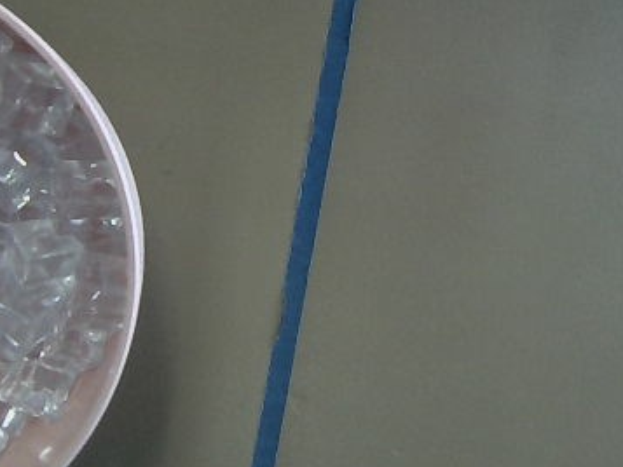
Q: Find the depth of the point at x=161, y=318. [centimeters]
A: around 36.1 centimeters
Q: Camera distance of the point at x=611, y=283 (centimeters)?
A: around 35.0 centimeters
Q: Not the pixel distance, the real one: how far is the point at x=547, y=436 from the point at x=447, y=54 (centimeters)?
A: around 17.4 centimeters
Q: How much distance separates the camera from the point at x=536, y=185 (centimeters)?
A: around 34.5 centimeters
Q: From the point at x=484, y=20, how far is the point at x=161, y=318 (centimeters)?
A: around 19.0 centimeters
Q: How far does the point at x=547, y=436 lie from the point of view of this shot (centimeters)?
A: around 36.2 centimeters
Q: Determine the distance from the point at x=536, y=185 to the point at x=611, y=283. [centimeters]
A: around 5.4 centimeters
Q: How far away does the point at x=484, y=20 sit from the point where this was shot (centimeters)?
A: around 33.5 centimeters
